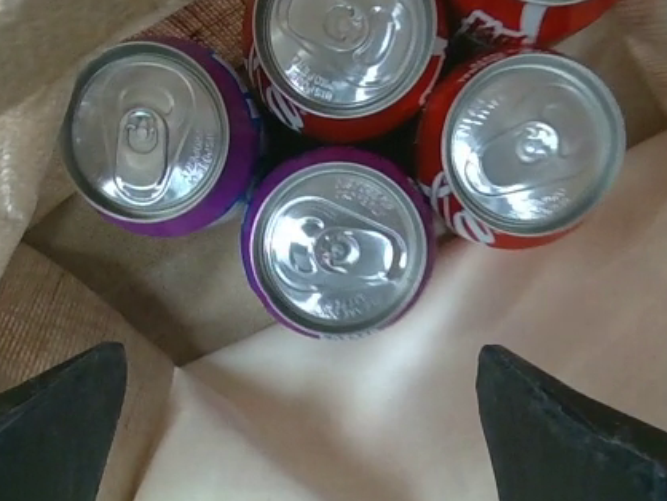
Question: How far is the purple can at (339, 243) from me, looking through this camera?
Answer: about 190 millimetres

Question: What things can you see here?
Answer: Red cans, purple cans, brown paper-like material beneath and around them, and two dark gripper fingers.

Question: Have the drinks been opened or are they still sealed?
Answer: Still sealed

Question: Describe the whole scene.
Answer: A gripper's camera looks down on a group of red and purple drink cans standing close together, with their silver tops facing up. They sit among creased, brown paper-like material. The gripper's two dark fingers reach in from the lower corners, with nothing held between them.

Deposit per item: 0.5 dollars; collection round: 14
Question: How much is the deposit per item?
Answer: 0.5 dollars

